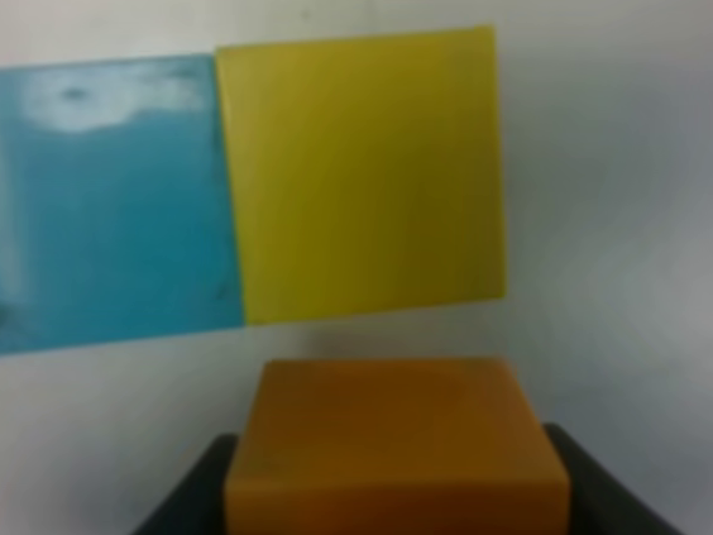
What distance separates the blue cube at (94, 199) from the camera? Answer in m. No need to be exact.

~0.13 m

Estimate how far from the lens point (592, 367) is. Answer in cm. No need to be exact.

~17 cm

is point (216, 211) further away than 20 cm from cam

no

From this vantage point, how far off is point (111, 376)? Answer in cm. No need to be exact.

~15 cm

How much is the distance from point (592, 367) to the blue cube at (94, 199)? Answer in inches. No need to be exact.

~4 in

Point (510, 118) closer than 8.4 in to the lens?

yes

